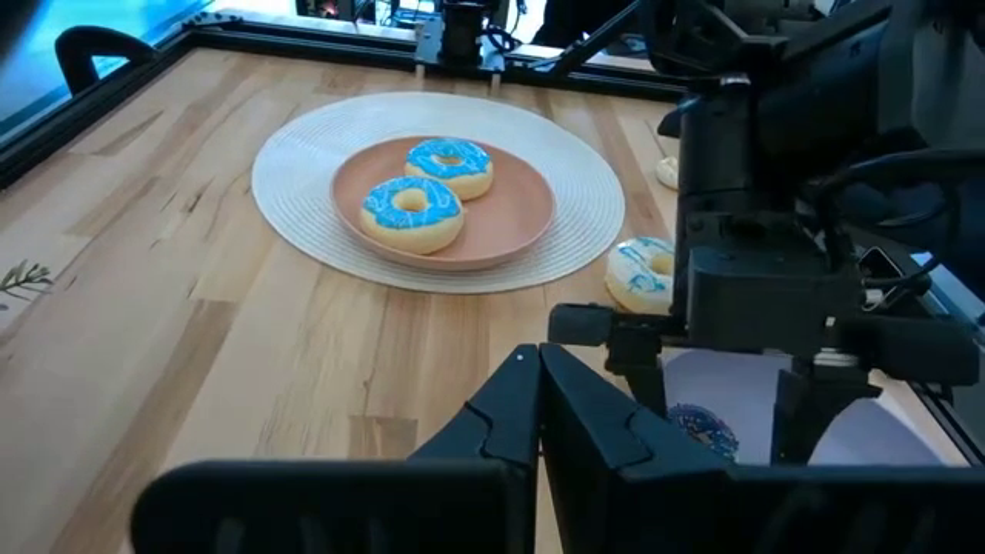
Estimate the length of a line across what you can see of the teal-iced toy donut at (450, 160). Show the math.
Physical size ≈ 8.1 cm
Edges: (414, 147), (491, 182)
Size in pixels = √((491 - 414)² + (182 - 147)²) = 85 px
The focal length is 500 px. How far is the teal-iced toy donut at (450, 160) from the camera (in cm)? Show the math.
Distance from the camera = focal length · physical size / size in pixels = 500 · 8.1 / 85 = 47.6 cm
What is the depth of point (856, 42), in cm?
17.7
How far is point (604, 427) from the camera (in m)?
0.068
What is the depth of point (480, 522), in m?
0.035
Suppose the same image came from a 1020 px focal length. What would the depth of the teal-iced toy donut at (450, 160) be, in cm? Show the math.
Distance from the camera = focal length · physical size / size in pixels = 1020 · 8.1 / 85 = 97.2 cm
